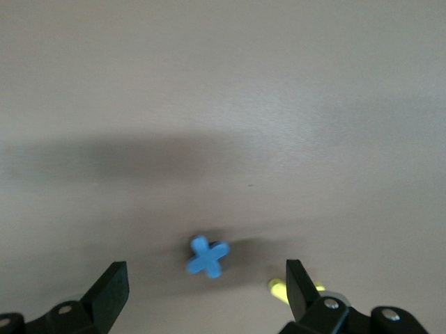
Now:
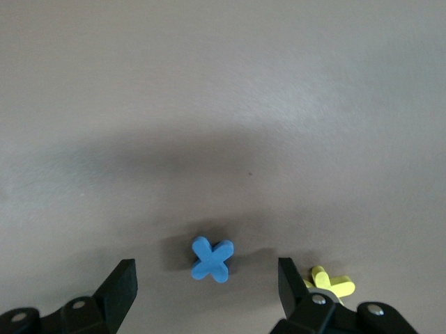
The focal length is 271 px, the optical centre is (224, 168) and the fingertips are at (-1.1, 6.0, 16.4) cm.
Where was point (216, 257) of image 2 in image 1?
[211, 255]
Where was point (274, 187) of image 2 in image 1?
[270, 199]
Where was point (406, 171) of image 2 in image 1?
[376, 199]
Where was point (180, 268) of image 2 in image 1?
[176, 262]
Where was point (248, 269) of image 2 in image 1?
[238, 268]
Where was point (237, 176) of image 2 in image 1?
[239, 186]
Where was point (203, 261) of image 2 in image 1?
[199, 257]
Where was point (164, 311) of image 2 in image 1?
[156, 300]
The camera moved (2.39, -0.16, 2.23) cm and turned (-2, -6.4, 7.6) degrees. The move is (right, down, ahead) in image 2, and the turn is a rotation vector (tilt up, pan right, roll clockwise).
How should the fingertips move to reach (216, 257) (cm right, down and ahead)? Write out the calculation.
In image 1: (211, 255)
Lens distortion: small
With the camera's turn undone = (211, 255) rotated by (2, 6.4, -7.6) degrees = (252, 244)
Shift in x = 252 - 216 = 36 px
Pixels from centre = 252 - 224 = 28 px
Depth = (focal length * move right - pixels from centre * move ahead) / shift = (271 * 2.39 - 28 * 2.23) / 36 = (647.69 - 62.44) / 36 = 585.25 / 36 = 16.3 cm
Right of the camera = (x - centre x) * depth / focal length = (216 - 224) * 16.3 / 271 = -0.5 cm
Down from the camera = (y - centre y) * depth / focal length = (257 - 168) * 16.3 / 271 = 5.4 cm
Offset = (right, down, depth) - fingertips = (-0.5, 5.4, 16.3) - (-1.1, 6.0, 16.4) = (0.6, -0.6, -0.1) cm
Between the fingers? yes
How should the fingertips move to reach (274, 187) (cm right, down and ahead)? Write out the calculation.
In image 1: (270, 199)
Lens distortion: small
With the camera's turn undone = (270, 199) rotated by (2, 6.4, -7.6) degrees = (305, 182)
Shift in x = 305 - 274 = 31 px
Pixels from centre = 305 - 224 = 81 px
Depth = (focal length * move right - pixels from centre * move ahead) / shift = (271 * 2.39 - 81 * 2.23) / 31 = (647.69 - 180.63) / 31 = 467.06 / 31 = 15.1 cm
Right of the camera = (x - centre x) * depth / focal length = (274 - 224) * 15.1 / 271 = 2.8 cm
Down from the camera = (y - centre y) * depth / focal length = (187 - 168) * 15.1 / 271 = 1.1 cm
Offset = (right, down, depth) - fingertips = (2.8, 1.1, 15.1) - (-1.1, 6.0, 16.4) = (3.9, -4.9, -1.3) cm
Between the fingers? no
